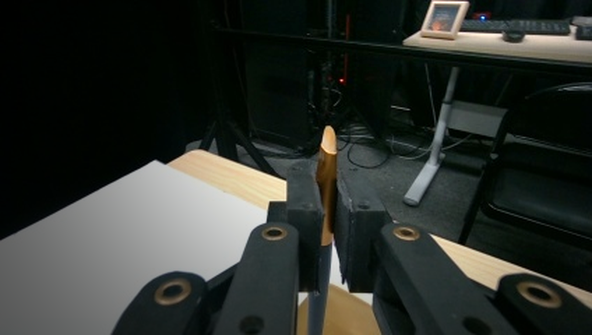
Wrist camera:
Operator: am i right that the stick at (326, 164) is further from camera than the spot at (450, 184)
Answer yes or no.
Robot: No.
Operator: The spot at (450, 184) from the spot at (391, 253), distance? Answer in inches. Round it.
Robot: 67 inches.
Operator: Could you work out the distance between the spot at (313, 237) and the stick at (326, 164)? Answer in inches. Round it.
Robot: 1 inch.
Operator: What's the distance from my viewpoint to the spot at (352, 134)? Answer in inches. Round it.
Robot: 82 inches.
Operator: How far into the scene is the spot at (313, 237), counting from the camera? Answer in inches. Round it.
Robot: 3 inches.
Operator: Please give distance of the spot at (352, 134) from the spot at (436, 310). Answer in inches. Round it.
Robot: 82 inches.
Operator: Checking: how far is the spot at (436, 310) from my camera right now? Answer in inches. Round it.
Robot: 2 inches.
